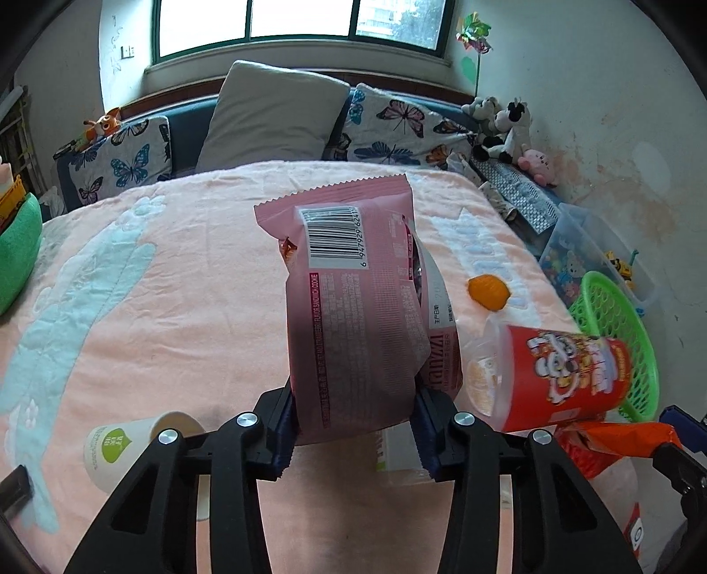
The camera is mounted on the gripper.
[INFO] camera range to the spot at pixel column 249, row 298: 23.5 cm
[INFO] distance from the pink bed near column 185, row 309 to the red snack cup near column 570, row 375: 30.4 cm
[INFO] the spot at pixel column 277, row 225 depth estimate: 10.4 cm
[INFO] true distance the spot at pixel column 277, row 225 to the orange fruit near column 488, row 292: 22.4 cm
[INFO] the red snack cup near column 570, row 375 depth value: 11.8 cm
[INFO] estimated 3D distance, the spot at pixel column 249, row 298 to the spot at pixel column 540, row 462: 23.8 cm
[INFO] measured distance the spot at pixel column 508, row 91 to the spot at pixel column 306, row 440: 160.8 cm
[INFO] point-to-point distance the spot at pixel column 351, row 434–the spot at pixel column 278, row 186: 36.5 cm
